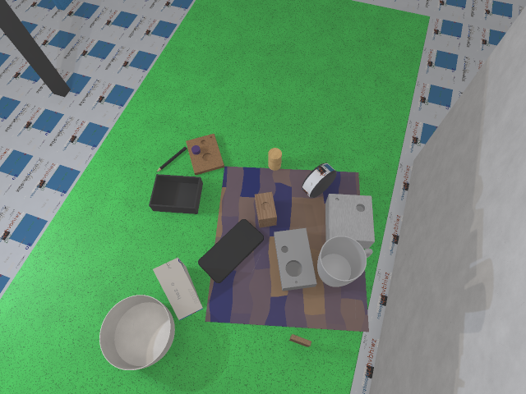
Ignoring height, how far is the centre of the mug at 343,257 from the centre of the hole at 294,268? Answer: 0.091 meters
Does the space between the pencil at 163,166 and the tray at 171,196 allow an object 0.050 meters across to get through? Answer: no
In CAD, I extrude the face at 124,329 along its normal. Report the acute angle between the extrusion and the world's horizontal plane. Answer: 90 degrees
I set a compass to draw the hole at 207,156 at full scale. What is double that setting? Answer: 0.025 meters
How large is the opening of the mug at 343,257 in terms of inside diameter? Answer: 0.086 meters
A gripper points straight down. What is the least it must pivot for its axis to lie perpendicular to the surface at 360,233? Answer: 0 degrees
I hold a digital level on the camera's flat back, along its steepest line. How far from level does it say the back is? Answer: 25 degrees
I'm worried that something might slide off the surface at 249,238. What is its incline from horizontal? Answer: 0 degrees
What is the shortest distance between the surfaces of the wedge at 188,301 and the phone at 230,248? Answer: 0.027 meters
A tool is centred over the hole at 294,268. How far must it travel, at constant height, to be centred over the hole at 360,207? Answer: 0.199 meters
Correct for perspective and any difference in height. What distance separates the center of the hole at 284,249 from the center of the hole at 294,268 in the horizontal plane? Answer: 0.046 meters
